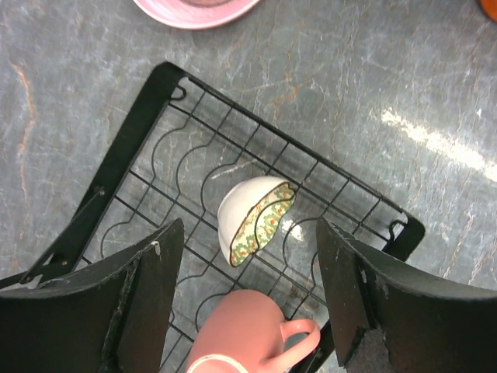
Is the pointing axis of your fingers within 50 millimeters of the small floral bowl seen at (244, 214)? No
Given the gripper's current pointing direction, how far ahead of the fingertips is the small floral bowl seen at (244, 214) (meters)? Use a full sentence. The fingertips would draw even with the small floral bowl seen at (244, 214) after a forward move of 0.065 meters.
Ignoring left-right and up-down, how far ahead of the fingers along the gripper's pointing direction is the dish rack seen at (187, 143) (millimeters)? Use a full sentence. Moving straight along its axis, the tool tip reaches the level of the dish rack seen at (187, 143) after 188 millimeters.
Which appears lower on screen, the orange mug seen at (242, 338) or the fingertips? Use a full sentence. In the frame, the orange mug seen at (242, 338) appears lower than the fingertips.
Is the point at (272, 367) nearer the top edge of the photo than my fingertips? No.
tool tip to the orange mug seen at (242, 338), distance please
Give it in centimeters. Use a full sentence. Right now, the orange mug seen at (242, 338) is 14.3 centimeters from the gripper tips.
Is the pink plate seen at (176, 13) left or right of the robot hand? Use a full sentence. Compared with the jaws, the pink plate seen at (176, 13) is off to the left.
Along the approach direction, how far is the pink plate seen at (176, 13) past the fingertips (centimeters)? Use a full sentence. The gripper's remaining advance to be level with the pink plate seen at (176, 13) is 27.4 centimeters.
